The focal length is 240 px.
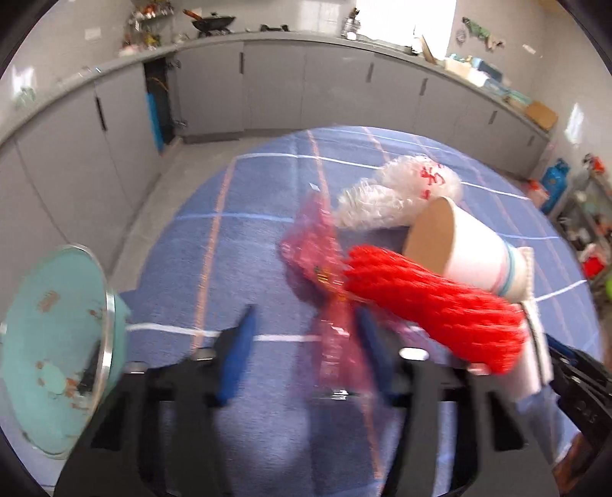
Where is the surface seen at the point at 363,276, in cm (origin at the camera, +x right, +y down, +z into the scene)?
(2.9, 1.3, 11.9)

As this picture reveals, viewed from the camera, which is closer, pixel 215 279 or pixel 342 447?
pixel 342 447

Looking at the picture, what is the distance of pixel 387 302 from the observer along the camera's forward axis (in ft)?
0.35

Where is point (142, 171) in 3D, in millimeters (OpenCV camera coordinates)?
(-808, -397, 907)

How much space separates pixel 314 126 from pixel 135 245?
4.428 feet

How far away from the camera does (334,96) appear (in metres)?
1.32

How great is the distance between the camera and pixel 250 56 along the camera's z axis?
3.395 ft

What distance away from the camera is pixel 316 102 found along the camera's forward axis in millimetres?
1350

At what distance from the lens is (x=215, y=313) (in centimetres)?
12.2

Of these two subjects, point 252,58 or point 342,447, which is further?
point 252,58

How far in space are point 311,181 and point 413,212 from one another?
0.326 ft

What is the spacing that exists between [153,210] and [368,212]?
118.8 centimetres

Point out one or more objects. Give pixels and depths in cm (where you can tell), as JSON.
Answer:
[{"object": "crinkled pink plastic wrapper", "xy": [329, 306], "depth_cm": 12.9}, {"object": "mint-green bin", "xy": [57, 344]}, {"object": "desk", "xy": [214, 268], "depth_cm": 14.1}, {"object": "red mesh net", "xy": [432, 302]}, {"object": "clear plastic bag", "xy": [398, 195]}]

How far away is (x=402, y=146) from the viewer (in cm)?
29.8

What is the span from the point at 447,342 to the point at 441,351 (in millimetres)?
63

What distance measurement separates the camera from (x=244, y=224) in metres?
0.17

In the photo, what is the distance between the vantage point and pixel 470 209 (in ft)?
0.77

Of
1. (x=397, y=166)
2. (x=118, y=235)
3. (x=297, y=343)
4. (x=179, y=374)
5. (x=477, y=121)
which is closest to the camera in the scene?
(x=179, y=374)
